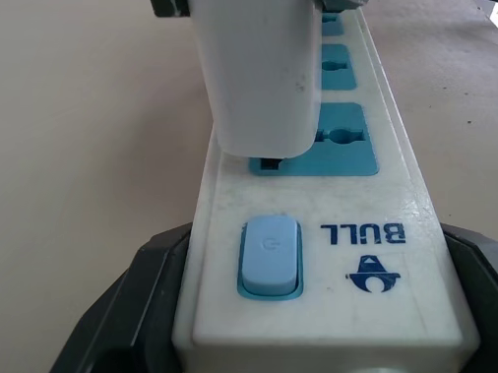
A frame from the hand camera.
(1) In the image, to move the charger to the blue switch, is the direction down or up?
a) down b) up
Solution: a
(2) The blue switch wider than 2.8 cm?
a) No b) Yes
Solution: a
